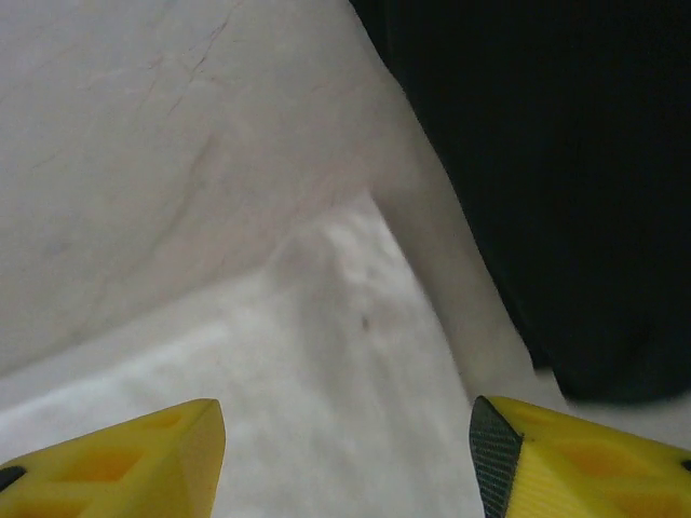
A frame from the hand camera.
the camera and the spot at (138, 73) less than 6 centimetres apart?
Nope
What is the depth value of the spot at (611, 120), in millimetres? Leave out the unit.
97
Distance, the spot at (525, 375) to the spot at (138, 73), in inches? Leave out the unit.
6.5
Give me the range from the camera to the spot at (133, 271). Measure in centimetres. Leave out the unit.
15.3
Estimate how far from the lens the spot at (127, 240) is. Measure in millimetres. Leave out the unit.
152
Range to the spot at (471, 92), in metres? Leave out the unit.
0.105
